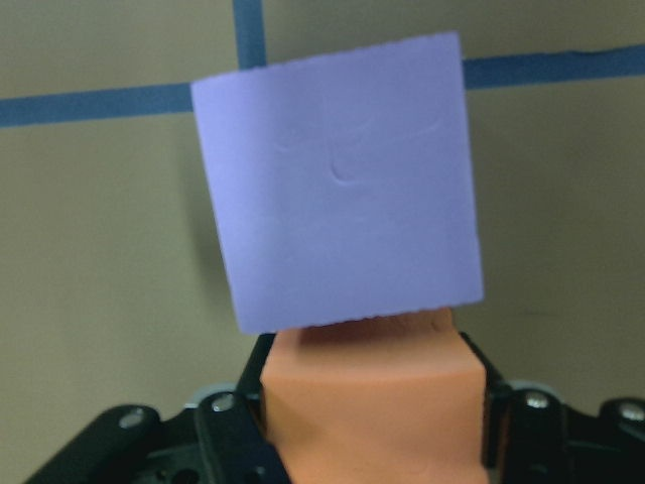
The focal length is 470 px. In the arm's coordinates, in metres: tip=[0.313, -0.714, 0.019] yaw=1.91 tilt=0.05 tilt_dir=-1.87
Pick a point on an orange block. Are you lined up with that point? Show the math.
Orange block: at (375, 400)
Spot straight below the gripper: (364, 355)
Offset right in the picture ~ 0.003 m
Offset up in the picture ~ 0.008 m, ignoring height (the point only appears below the landing spot because of the viewpoint)
Picture right, in the arm's axes = (cos(yaw), sin(yaw)) = (cos(1.91), sin(1.91)) = (-0.333, 0.943)
Picture up, in the arm's axes = (-sin(yaw), cos(yaw)) = (-0.943, -0.333)
Move = offset right * picture right + offset up * picture up = 0.003 * (-0.333, 0.943) + 0.008 * (-0.943, -0.333) = (-0.009, 0.000) m
Goal = tip + move = (0.313, -0.714) + (-0.009, 0.000) = (0.304, -0.714) m
Distance to move = sqrt((-0.009)**2 + 0.000**2) = 0.009 m
Lined up (within 0.02 m)? 0.009 < 0.02, so yes
